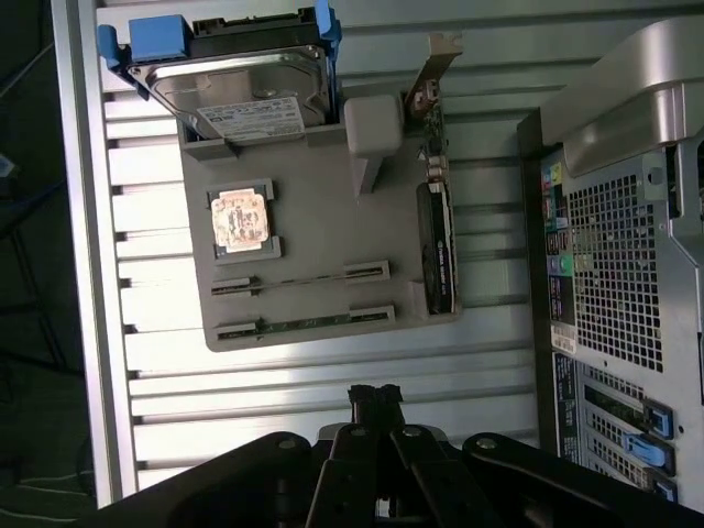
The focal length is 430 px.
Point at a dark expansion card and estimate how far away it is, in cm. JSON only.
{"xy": [438, 249], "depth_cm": 29.0}
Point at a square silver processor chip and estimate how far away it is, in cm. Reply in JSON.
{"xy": [239, 216], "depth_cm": 34.8}
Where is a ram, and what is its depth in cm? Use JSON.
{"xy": [301, 283], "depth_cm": 35.7}
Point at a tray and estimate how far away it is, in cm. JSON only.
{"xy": [318, 209], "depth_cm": 36.0}
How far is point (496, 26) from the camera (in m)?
0.370
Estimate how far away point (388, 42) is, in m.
0.369
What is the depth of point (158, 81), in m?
0.225
